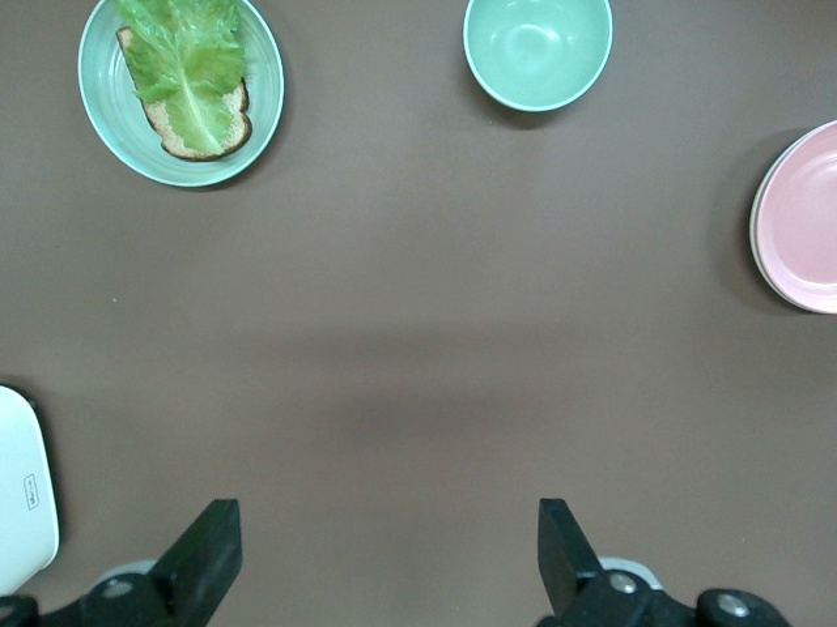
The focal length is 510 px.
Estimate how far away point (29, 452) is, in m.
0.544
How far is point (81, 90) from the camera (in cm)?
48.6
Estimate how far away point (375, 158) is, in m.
0.523
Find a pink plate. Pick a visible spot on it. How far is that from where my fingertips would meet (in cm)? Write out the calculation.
Where the fingertips would meet: at (390, 510), depth ≈ 16.4 cm
Pink plate: at (804, 216), depth ≈ 52.5 cm
Forward = object depth − fingertip depth = 52.5 − 16.4 = 36.1 cm
Right of the fingertips ≈ 41.0 cm
Down from the fingertips ≈ -17.0 cm
Distance = √(forward² + right² + down²) = √(36.1² + 41.0² + (-17.0)²) = 57.2 cm
